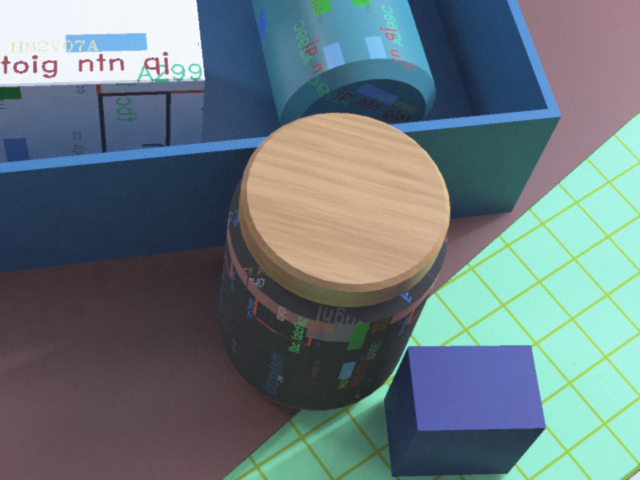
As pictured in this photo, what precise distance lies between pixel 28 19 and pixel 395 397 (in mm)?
211

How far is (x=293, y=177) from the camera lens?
0.383 metres

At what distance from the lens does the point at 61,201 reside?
1.413 ft

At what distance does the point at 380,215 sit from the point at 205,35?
0.668 feet

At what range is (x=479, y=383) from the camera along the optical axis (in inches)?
16.32

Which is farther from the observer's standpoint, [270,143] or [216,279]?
[216,279]

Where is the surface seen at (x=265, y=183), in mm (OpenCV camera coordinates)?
(-19, -20, 381)

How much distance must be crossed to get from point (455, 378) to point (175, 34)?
0.177 m

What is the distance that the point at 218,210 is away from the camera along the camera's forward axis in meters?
0.461

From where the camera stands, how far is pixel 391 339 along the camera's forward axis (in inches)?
15.99

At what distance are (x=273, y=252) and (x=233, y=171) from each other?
79mm

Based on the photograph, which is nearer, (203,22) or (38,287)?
(38,287)

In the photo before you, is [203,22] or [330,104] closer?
[330,104]

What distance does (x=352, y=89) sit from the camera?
0.463 m

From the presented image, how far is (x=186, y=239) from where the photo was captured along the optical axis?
476 millimetres

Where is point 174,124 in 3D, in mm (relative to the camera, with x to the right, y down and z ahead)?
(-61, -48, 458)

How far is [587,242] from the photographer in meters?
0.517

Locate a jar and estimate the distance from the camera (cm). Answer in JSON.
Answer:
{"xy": [330, 259], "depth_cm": 36.9}
